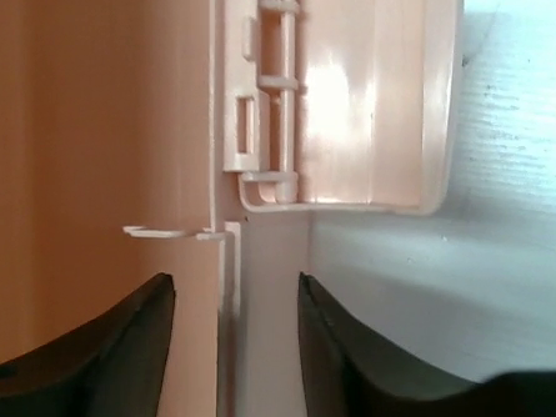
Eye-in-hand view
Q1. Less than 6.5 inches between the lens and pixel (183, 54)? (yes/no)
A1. No

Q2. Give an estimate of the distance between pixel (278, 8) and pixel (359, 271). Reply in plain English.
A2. Close to 5.2 inches.

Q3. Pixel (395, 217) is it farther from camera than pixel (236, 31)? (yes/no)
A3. Yes

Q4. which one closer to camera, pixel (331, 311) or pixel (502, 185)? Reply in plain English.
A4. Should be pixel (331, 311).

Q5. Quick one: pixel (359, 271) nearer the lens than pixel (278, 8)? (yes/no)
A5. No

